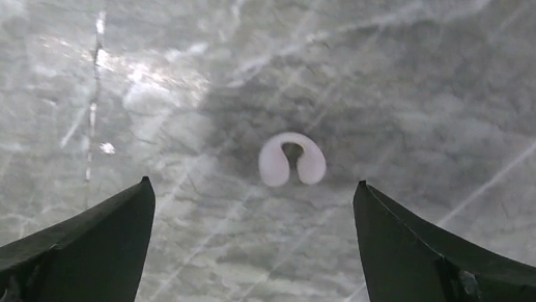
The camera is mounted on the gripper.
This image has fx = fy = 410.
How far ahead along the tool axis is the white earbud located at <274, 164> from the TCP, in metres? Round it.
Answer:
I'd say 0.03 metres.
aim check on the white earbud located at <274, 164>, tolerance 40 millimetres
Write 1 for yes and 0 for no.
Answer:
1
